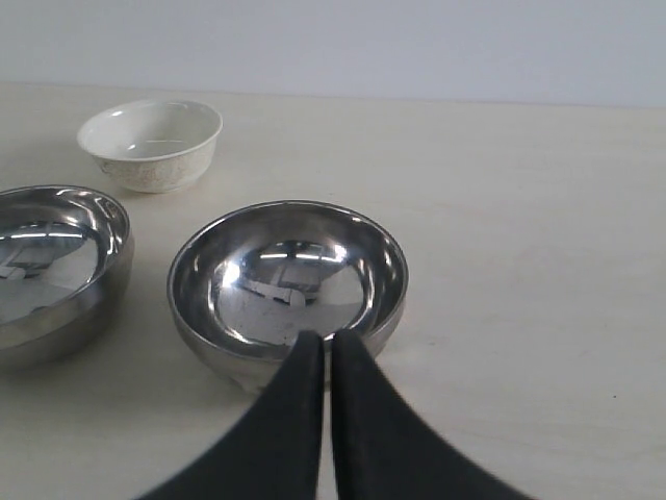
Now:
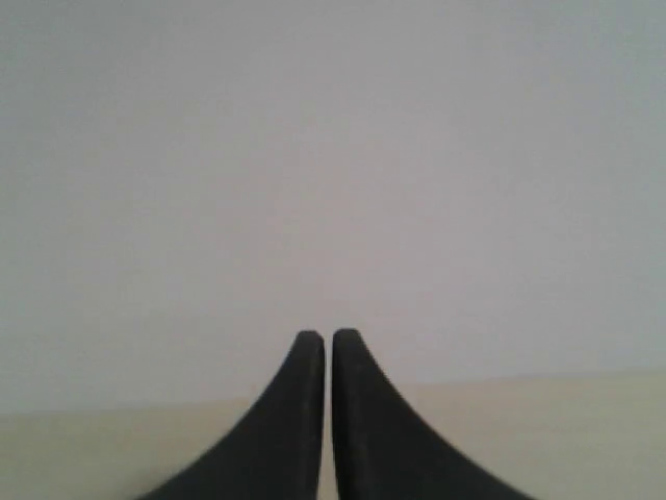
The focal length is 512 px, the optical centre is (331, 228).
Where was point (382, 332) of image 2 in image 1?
[346, 22]
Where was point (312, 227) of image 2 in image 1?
out of view
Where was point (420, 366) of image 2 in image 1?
[383, 77]
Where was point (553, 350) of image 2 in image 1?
[537, 75]
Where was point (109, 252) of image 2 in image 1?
out of view
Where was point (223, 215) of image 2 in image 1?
out of view
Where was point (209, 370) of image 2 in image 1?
[128, 42]
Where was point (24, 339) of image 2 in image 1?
out of view
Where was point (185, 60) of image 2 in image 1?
out of view
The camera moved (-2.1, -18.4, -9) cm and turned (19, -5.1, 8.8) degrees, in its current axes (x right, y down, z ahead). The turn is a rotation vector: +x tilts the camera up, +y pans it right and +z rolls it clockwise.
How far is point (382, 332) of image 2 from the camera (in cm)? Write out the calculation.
In image 1: (346, 22)
Lens distortion: small
With the camera's turn undone = (346, 22) rotated by (-19, 5.1, -8.8) degrees = (372, 198)
Disparity in y = 198 - 332 = -134 px
Pixels from centre = 198 - 228 = -30 px
Depth = (focal length * move down - pixels from centre * move ahead) / disparity = (512 * (-18.4) - (-30) * (-9)) / (-134) = (-9420.8 - 270) / (-134) = -9690.8 / (-134) = 72.3 cm
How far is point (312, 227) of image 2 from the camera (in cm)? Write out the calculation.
In image 1: out of view, so can't triangulate
Estimated depth ~ 66.5 cm
